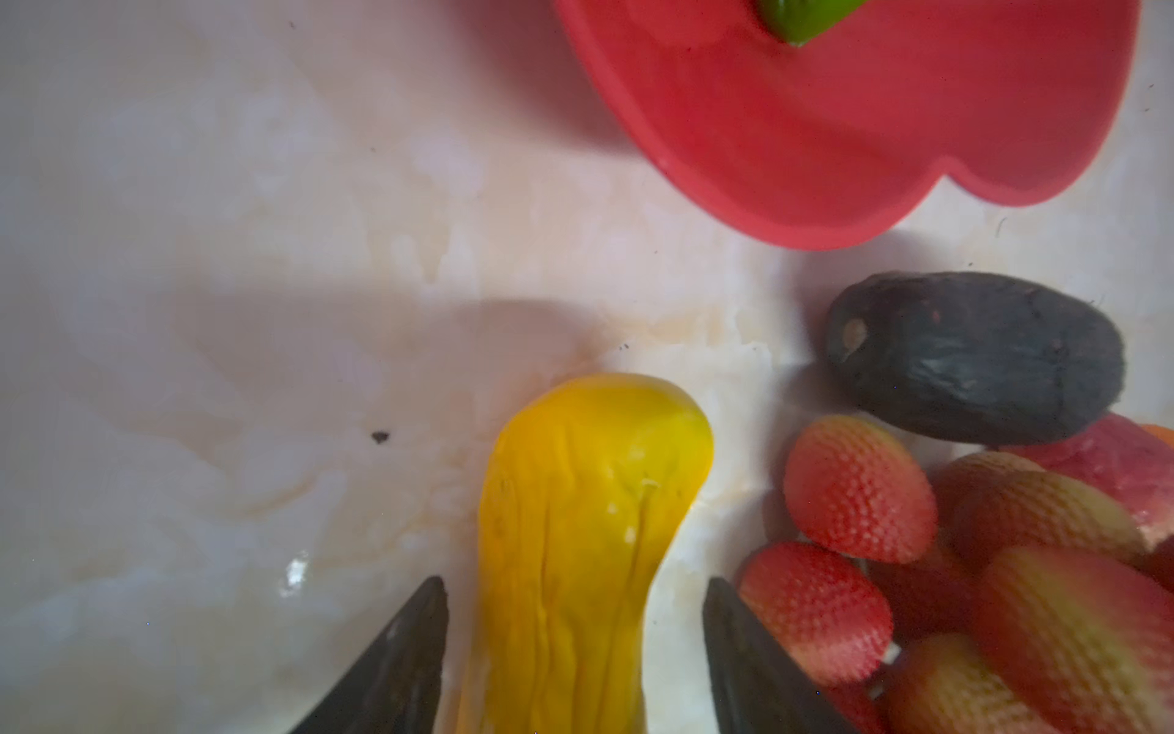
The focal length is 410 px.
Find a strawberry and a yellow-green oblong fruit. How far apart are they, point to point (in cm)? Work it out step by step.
Strawberry: at (858, 495), depth: about 11.2 cm
Yellow-green oblong fruit: at (601, 460), depth: about 7.5 cm
Difference in the image plane: about 7.5 cm
Depth difference = 11.2 - 7.5 = 3.7 cm
Straight-line distance = sqrt(difference in the image plane^2 + depth difference^2) = sqrt(7.5^2 + 3.7^2) = 8.4 cm
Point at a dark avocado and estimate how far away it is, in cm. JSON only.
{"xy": [976, 358], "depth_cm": 10.6}
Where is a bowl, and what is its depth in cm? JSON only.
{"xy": [809, 141], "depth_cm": 9.0}
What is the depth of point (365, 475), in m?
0.097
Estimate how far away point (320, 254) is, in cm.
9.1
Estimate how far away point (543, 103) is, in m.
0.104
